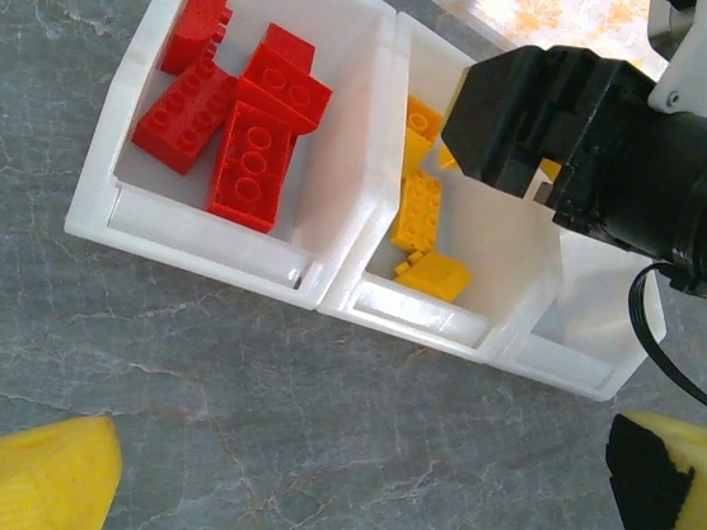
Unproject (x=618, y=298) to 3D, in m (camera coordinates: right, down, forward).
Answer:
(0.197, 0.024, 0.369)

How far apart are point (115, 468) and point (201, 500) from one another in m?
0.147

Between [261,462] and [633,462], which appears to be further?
[261,462]

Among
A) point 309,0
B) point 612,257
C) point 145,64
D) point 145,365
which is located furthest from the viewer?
point 612,257

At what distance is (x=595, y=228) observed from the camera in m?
0.213

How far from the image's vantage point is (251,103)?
259mm

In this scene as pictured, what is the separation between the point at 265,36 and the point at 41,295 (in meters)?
0.191

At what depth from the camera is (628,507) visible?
3.47 inches

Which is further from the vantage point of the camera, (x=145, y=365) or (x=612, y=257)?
(x=612, y=257)

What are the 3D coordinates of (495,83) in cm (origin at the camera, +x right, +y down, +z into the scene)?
(6.1, -7.9, 21.4)

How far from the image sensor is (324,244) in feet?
0.815

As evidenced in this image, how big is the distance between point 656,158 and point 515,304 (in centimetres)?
12.5

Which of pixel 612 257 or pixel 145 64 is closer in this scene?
pixel 145 64

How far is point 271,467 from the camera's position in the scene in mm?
246

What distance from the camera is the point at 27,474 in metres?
0.071

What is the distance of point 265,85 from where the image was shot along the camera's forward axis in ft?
0.861

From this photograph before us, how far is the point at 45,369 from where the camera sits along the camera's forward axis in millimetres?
209

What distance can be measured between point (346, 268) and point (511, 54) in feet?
0.397

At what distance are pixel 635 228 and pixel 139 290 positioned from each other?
220 mm

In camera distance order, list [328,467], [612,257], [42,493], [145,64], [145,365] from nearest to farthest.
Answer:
[42,493]
[145,64]
[145,365]
[328,467]
[612,257]

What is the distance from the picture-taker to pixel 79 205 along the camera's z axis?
0.200 meters

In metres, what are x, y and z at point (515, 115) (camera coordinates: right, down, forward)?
(0.068, -0.063, 0.207)

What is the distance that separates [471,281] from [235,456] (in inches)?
7.17
